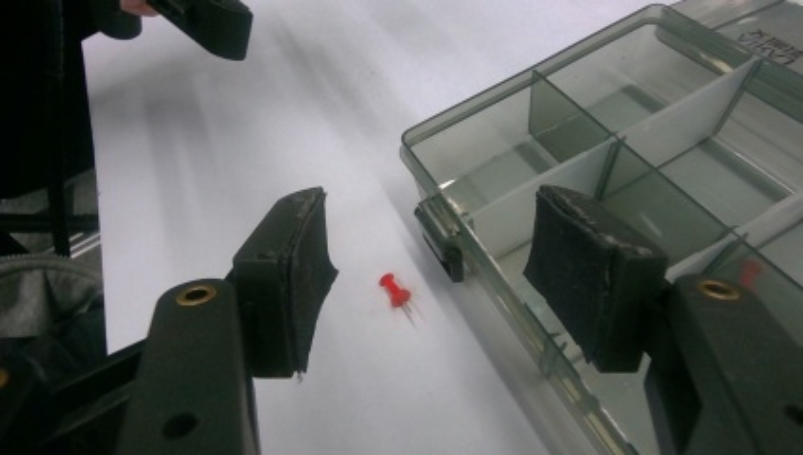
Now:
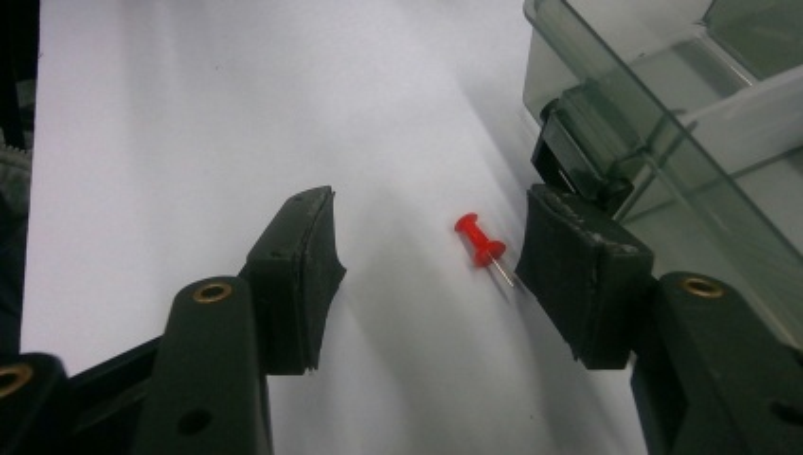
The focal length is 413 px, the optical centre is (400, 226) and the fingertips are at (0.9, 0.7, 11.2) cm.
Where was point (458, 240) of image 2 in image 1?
[382, 291]
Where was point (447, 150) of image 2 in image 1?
[375, 233]
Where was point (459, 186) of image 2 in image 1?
[382, 256]
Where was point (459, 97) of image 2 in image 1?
[382, 197]
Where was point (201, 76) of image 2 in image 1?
[211, 198]
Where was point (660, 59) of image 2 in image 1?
[507, 157]
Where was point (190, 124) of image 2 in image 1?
[207, 232]
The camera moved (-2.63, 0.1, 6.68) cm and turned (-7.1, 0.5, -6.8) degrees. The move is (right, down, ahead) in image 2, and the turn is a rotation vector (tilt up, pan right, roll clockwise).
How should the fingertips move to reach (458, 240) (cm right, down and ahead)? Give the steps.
In image 1: (382, 291)
Lens distortion: small
With the camera's turn undone = (382, 291) rotated by (7.1, -0.5, 6.8) degrees = (374, 237)
Shift in x = 374 − 458 = -84 px
Pixels from centre = 374 − 400 = -26 px
Depth = (focal length × move right − pixels from centre × move ahead) / shift = (413 × (-2.63) − (-26) × 6.68) / (-84) = (-1086.19 − (-173.68)) / (-84) = -912.51 / (-84) = 10.9 cm
Right of the camera = (x − centre x) × depth / focal length = (458 − 400) × 10.9 / 413 = 1.5 cm
Down from the camera = (y − centre y) × depth / focal length = (240 − 226) × 10.9 / 413 = 0.4 cm
Offset = (right, down, depth) − fingertips = (1.5, 0.4, 10.9) − (0.9, 0.7, 11.2) = (0.6, -0.3, -0.3) cm
If I closed now, would that point be between the fingertips? yes
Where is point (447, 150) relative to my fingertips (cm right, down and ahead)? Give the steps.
In image 1: (375, 233)
Lens distortion: small
With the camera's turn undone = (375, 233) rotated by (7.1, -0.5, 6.8) degrees = (374, 179)
Shift in x = 374 − 447 = -73 px
Pixels from centre = 374 − 400 = -26 px
Depth = (focal length × move right − pixels from centre × move ahead) / shift = (413 × (-2.63) − (-26) × 6.68) / (-73) = (-1086.19 − (-173.68)) / (-73) = -912.51 / (-73) = 12.5 cm
Right of the camera = (x − centre x) × depth / focal length = (447 − 400) × 12.5 / 413 = 1.4 cm
Down from the camera = (y − centre y) × depth / focal length = (150 − 226) × 12.5 / 413 = -2.3 cm
Offset = (right, down, depth) − fingertips = (1.4, -2.3, 12.5) − (0.9, 0.7, 11.2) = (0.5, -3.0, 1.3) cm
If I closed now, would that point be between the fingertips? no
